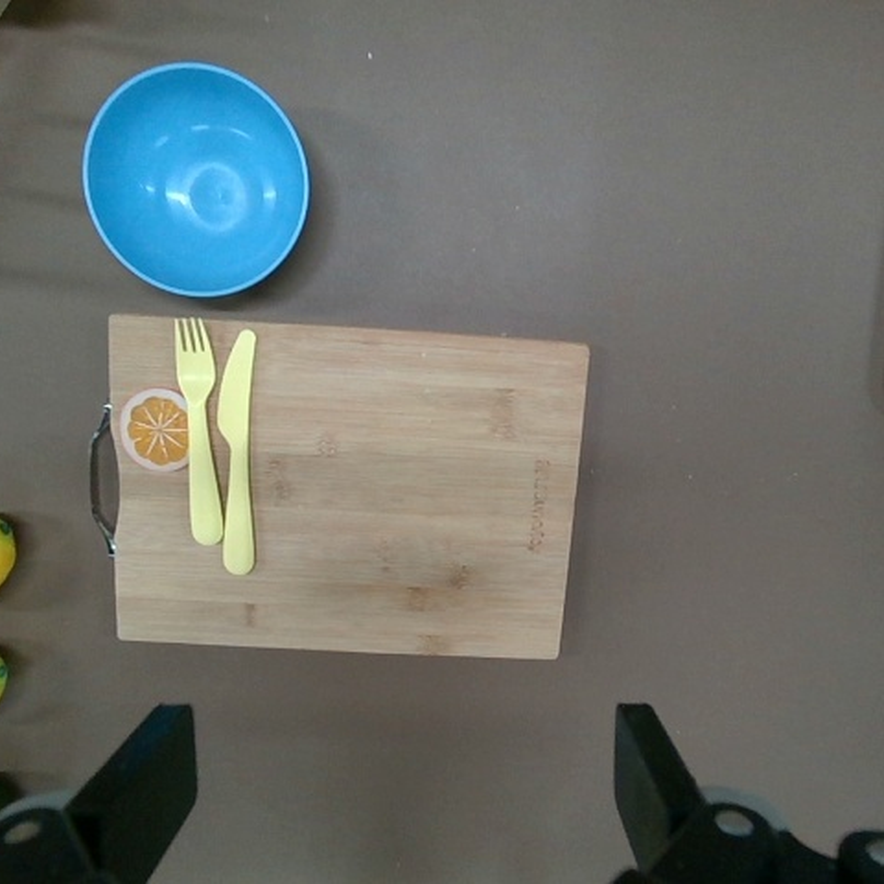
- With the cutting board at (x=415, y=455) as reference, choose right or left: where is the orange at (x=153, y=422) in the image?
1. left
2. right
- 1
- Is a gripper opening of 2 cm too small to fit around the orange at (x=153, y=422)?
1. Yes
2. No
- 1
